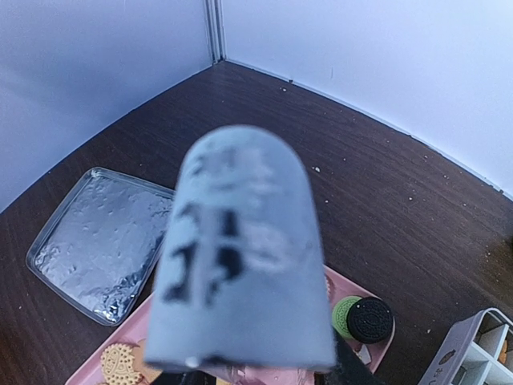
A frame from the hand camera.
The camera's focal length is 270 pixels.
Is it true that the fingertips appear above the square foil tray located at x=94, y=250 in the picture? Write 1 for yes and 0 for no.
0

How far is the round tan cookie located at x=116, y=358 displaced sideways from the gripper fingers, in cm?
left by 14.1cm

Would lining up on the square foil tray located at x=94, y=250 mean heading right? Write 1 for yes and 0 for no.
0

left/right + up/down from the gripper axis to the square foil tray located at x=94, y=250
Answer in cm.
left by 20.8cm, down by 9.7cm

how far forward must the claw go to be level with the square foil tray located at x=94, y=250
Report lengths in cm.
approx. 17.2cm

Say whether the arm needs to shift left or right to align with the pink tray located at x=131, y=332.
left

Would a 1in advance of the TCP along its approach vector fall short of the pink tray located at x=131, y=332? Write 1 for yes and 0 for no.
1

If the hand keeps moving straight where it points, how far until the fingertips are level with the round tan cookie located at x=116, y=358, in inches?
approx. 2.3in

